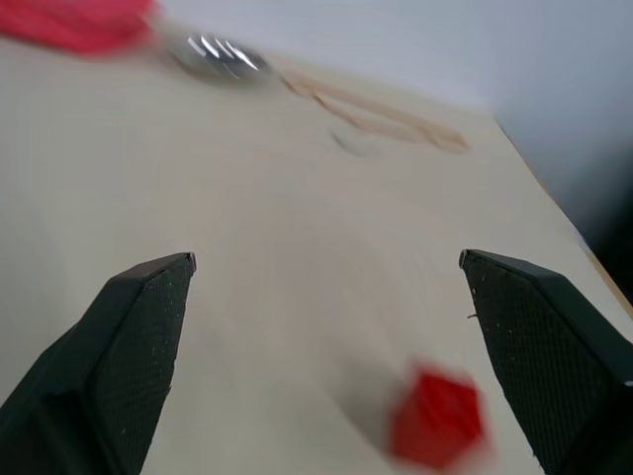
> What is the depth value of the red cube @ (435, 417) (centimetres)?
17 centimetres from the camera.
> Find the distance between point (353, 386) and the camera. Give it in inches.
Looks like 8 inches.
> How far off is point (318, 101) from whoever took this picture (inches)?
It's 22 inches away.
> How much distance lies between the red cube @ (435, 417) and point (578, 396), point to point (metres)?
About 0.12 metres.
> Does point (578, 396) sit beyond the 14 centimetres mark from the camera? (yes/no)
no
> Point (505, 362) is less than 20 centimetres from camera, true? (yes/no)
yes
